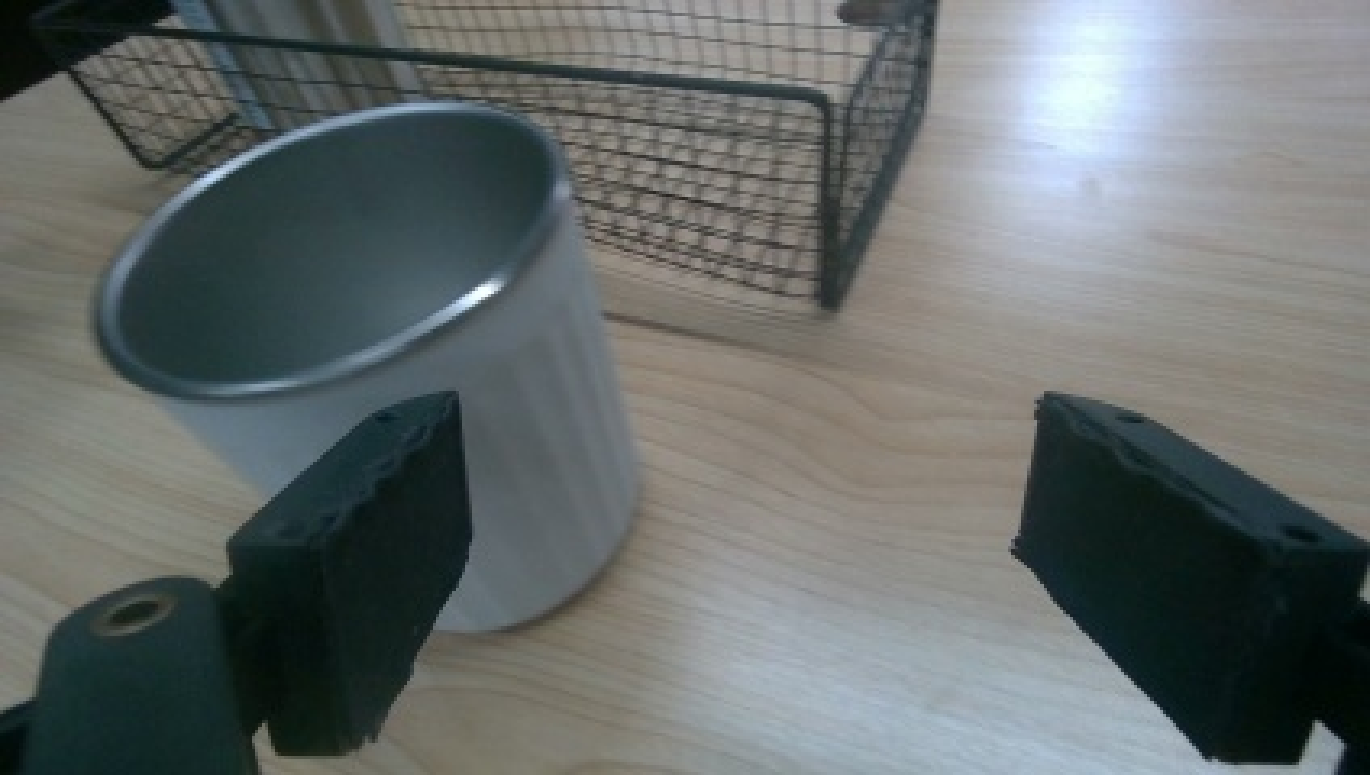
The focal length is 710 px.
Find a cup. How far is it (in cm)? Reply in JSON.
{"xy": [353, 279], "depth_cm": 17.8}
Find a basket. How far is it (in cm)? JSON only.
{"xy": [696, 208], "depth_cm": 29.1}
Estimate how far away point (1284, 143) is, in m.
0.272
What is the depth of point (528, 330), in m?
0.120
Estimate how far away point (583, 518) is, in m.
0.162
